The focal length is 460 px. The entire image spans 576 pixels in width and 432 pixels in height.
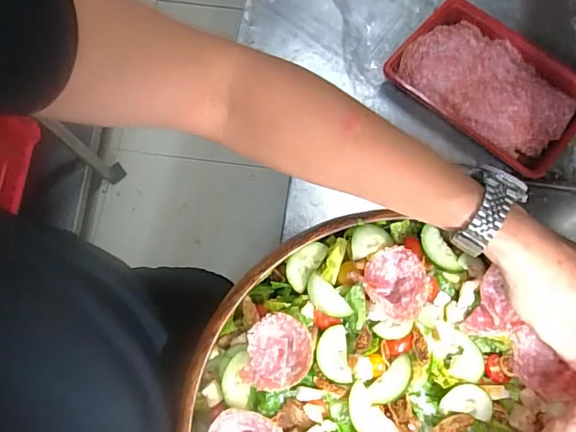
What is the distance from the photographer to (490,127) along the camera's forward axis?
540 mm

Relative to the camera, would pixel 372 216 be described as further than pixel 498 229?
Yes

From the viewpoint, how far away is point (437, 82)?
562 mm

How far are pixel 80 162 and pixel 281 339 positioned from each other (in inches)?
46.35

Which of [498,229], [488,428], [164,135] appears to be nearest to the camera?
[498,229]

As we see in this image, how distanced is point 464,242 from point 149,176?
1.363 m

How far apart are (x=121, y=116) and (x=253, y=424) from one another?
256mm

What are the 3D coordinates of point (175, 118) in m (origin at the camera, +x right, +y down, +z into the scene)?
(-0.074, -0.065, 0.313)

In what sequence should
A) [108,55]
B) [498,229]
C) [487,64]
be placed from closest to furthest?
1. [108,55]
2. [498,229]
3. [487,64]

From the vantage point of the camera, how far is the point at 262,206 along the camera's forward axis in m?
1.430

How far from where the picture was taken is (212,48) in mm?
313

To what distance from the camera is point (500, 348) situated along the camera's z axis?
0.380 metres

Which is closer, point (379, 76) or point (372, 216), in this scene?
point (372, 216)

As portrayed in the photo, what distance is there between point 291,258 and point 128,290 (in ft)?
0.486

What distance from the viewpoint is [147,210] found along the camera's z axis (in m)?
1.478

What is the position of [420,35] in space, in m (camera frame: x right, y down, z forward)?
(0.167, -0.226, 0.571)

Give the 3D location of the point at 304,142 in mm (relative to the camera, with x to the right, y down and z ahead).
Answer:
(12, -51, 320)

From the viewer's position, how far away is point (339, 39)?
0.627 m

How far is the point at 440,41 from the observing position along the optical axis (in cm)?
57.6

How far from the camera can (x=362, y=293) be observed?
1.271ft

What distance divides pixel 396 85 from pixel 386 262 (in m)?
0.269

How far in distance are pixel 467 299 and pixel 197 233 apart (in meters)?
1.158

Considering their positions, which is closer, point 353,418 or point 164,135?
point 353,418
